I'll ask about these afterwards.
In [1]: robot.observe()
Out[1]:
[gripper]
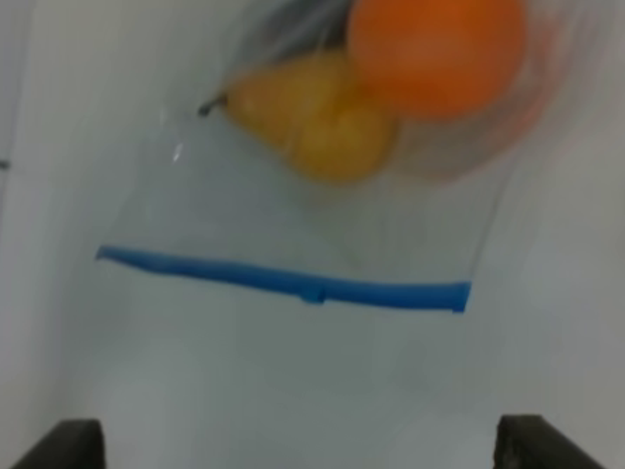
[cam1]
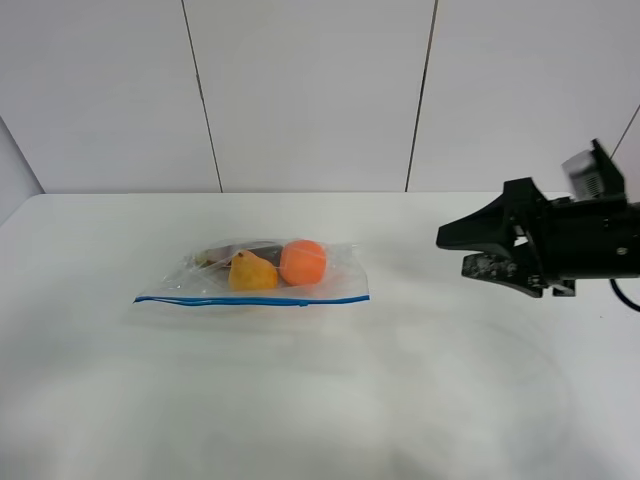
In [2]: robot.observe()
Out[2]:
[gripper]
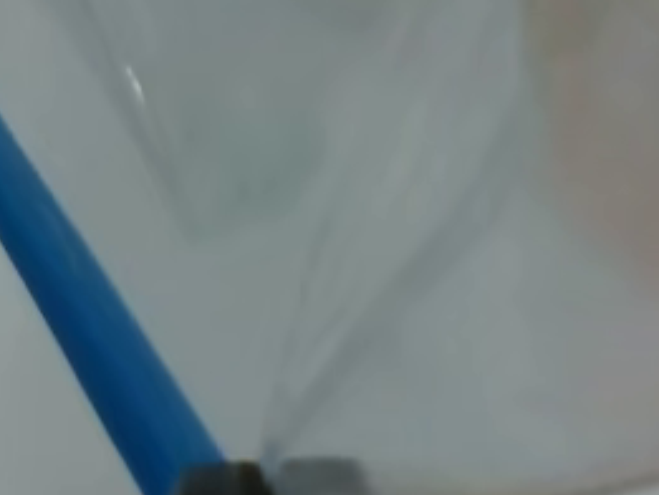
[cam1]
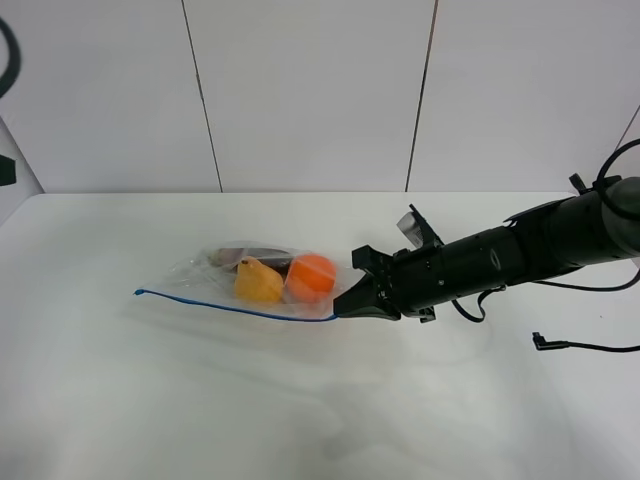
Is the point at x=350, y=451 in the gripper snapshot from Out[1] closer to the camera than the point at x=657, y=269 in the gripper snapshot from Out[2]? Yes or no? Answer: No.
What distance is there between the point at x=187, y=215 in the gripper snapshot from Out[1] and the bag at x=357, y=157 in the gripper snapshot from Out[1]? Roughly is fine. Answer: 17 cm.
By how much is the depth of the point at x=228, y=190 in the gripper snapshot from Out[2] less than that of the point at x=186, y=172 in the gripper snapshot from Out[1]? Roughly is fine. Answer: 28 cm.
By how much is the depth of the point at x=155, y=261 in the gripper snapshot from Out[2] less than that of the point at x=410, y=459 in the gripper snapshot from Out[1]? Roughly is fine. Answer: 7 cm.
